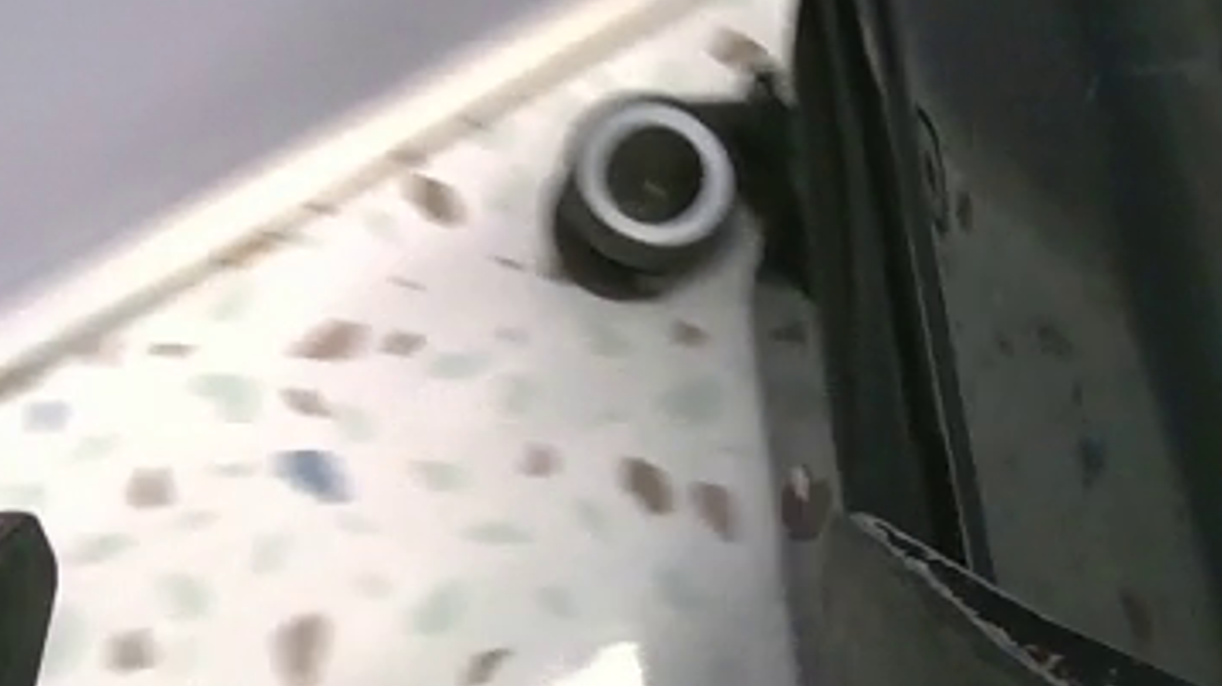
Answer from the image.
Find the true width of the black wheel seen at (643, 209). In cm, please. 5.6 centimetres.
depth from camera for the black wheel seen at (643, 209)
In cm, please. 43.6 centimetres.
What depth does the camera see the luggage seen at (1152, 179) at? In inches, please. 8.0 inches.
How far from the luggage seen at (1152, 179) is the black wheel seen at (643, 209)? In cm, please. 24.0 centimetres.
